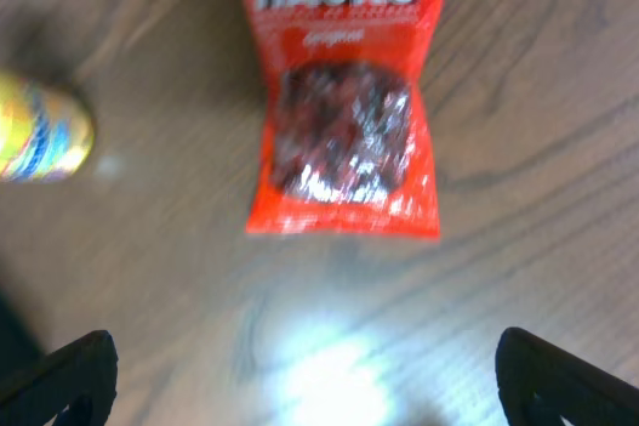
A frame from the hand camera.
Which horizontal direction in the image must a gripper holding the packet @ (346, 181) go to deliver it to the yellow bottle @ (4, 131), left or right?
Answer: Left.
Looking at this photo, which side of the packet @ (346, 181) holds the yellow bottle @ (4, 131), left or right?
Answer: Left.
